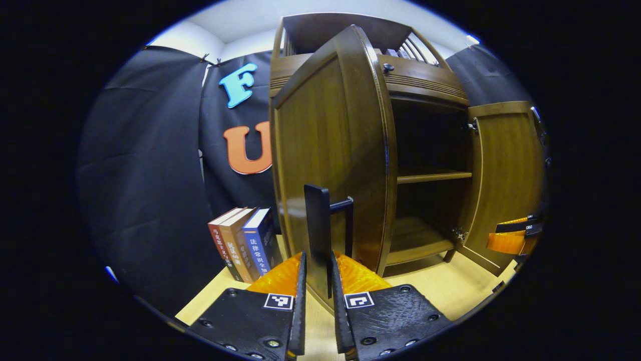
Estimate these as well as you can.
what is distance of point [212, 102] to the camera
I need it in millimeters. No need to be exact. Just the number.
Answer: 648
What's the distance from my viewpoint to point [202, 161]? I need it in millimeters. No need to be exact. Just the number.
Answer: 694
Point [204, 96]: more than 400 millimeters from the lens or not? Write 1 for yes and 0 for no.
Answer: 1
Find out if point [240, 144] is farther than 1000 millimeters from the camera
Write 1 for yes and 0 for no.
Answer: 0
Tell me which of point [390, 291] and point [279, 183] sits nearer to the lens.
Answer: point [390, 291]
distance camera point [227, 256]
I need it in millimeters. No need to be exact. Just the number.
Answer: 372
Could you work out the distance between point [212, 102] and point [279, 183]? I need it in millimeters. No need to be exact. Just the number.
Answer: 799
